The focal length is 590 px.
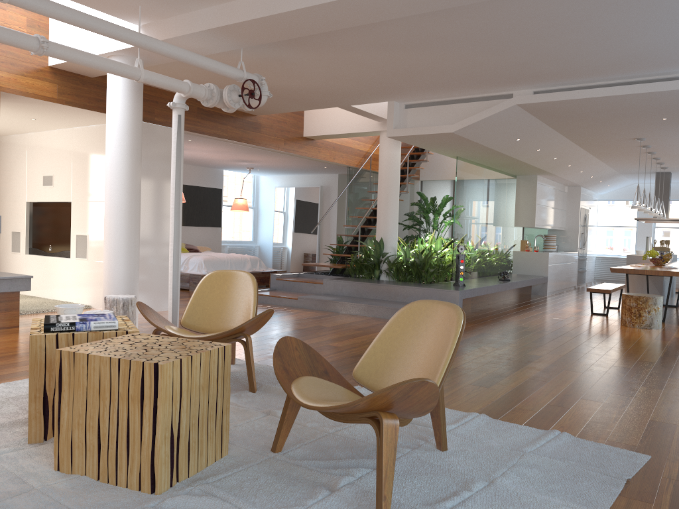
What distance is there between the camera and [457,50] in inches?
206

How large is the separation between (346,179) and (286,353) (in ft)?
35.3

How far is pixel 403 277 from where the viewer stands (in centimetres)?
861

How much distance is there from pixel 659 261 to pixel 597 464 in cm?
755

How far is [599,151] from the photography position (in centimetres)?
962

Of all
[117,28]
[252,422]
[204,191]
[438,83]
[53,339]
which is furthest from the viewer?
[204,191]

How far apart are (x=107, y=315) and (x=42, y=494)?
1053mm

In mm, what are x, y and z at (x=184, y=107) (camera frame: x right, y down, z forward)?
(-1392, -1326, 5286)

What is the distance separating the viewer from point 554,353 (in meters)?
5.43

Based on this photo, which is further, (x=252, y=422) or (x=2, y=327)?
(x=2, y=327)

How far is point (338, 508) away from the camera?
2223 mm

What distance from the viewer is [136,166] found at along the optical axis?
558 cm

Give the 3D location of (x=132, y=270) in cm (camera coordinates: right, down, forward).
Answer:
(-197, 15, 560)

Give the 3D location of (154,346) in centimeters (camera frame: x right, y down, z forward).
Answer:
(-81, 41, 257)

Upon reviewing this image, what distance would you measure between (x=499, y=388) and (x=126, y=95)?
4.17 meters

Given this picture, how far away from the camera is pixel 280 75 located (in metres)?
6.28

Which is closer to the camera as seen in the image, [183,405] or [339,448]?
[183,405]

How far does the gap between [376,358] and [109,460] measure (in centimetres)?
124

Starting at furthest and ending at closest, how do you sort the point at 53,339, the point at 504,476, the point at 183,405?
the point at 53,339 > the point at 504,476 > the point at 183,405

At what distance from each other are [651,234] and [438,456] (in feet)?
45.7

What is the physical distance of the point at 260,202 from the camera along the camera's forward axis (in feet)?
46.8

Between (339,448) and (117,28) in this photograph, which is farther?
(117,28)

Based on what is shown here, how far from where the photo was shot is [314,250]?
13.2 meters
